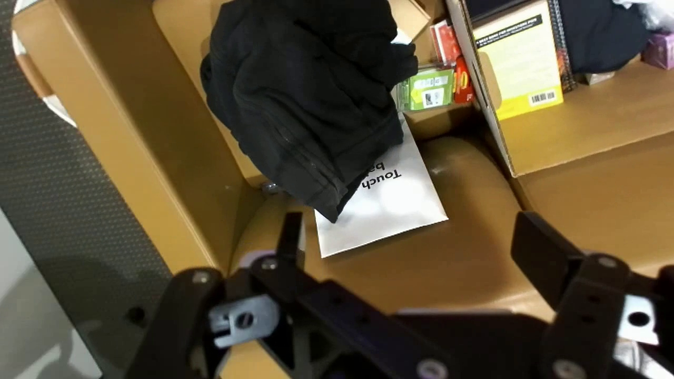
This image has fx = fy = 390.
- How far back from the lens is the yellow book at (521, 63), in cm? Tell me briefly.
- 72.3 cm or so.
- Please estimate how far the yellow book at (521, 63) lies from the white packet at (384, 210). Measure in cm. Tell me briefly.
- I get 37.8 cm.
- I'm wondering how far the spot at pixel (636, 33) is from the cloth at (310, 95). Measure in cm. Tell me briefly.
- Best guess: 58.8 cm.
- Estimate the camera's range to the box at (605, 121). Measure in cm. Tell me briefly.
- Close to 67.2 cm.
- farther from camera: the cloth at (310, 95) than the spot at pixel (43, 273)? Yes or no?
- no
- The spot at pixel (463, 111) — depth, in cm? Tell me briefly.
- Its depth is about 84.0 cm.
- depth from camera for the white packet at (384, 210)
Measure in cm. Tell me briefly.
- The depth is 69.6 cm.
